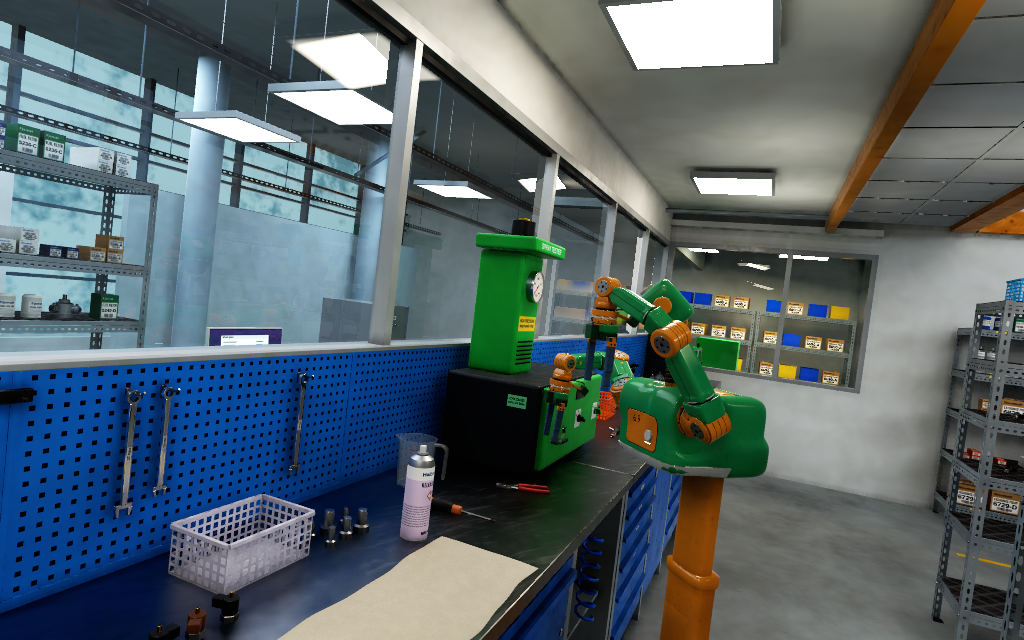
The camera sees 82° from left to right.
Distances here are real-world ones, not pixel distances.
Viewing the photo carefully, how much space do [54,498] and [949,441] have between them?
665.5cm

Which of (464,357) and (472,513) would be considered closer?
(472,513)

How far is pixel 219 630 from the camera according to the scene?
0.991 meters

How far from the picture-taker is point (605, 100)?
3.292m

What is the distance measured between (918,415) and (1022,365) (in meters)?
3.166

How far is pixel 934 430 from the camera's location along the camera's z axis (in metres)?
5.552

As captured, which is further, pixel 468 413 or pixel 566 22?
pixel 566 22

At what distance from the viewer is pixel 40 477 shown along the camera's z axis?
997 millimetres

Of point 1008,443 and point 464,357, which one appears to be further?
point 1008,443

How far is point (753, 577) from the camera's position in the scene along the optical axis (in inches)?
141.52

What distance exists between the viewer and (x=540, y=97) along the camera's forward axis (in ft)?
9.266

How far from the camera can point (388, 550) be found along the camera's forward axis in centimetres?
136.2

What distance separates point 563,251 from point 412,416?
0.852 m

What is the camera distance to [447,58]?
2.030m

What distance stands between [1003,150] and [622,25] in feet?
8.466

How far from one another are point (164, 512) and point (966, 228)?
6379 millimetres

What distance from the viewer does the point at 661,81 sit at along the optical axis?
2934 mm

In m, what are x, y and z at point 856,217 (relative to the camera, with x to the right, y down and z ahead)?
(3.271, -0.973, 5.629)

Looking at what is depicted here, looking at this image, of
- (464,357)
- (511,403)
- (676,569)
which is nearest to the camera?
(676,569)

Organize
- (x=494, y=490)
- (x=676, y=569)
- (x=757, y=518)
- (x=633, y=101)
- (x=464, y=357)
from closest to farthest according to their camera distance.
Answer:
(x=676, y=569), (x=494, y=490), (x=464, y=357), (x=633, y=101), (x=757, y=518)

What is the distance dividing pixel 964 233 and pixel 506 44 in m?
5.201

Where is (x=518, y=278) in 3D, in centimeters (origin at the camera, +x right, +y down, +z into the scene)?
(2.3, -14.9, 212.4)

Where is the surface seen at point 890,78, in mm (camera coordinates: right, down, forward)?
(1661, -1060, 2602)
